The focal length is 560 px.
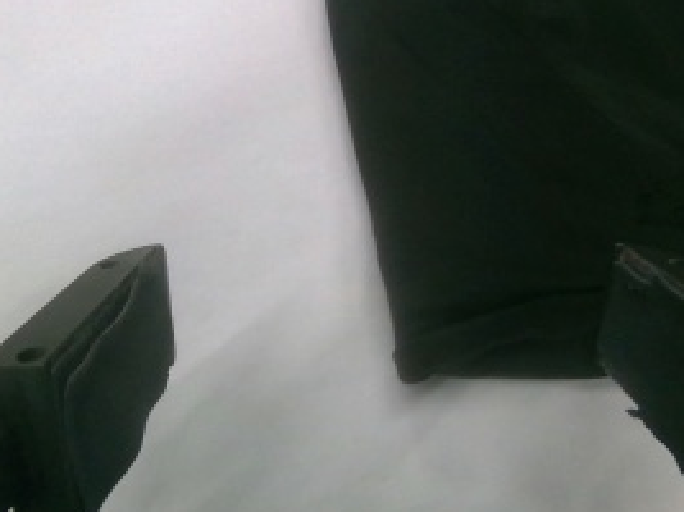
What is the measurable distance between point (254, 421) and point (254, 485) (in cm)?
1.3

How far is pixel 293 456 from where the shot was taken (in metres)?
0.118

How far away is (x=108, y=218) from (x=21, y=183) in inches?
1.06

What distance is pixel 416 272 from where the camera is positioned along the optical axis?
0.414 ft

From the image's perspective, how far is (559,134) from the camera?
16.4 centimetres

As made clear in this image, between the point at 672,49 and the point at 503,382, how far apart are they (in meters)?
0.142

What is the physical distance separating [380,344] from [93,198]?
83 millimetres

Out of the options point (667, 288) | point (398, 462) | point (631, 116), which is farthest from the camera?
point (631, 116)

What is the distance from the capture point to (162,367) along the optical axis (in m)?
0.093

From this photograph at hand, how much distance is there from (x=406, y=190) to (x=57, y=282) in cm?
8.8

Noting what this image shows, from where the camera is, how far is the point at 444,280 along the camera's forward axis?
0.411ft

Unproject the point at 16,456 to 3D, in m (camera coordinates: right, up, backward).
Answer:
(-0.038, -0.024, -0.064)

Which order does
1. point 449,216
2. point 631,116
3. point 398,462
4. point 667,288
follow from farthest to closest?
point 631,116
point 449,216
point 398,462
point 667,288

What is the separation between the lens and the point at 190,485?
0.372ft

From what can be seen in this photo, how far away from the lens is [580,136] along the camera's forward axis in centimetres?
16.5

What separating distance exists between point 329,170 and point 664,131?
10.4cm

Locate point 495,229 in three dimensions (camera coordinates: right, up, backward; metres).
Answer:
(0.038, 0.007, -0.138)

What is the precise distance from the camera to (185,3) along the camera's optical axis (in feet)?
0.587

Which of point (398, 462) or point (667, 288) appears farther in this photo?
point (398, 462)

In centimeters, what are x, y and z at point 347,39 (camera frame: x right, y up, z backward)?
(0.2, 6.8, -17.2)

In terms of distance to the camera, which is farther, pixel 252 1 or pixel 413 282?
pixel 252 1

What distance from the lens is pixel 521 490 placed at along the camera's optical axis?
118 millimetres
